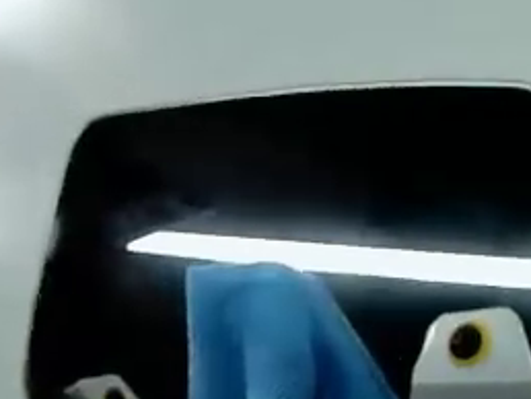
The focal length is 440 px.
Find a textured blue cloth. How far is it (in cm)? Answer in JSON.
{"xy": [285, 367], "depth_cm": 11.1}
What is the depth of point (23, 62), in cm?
29.9
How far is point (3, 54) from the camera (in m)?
0.33
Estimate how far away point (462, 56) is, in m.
0.14
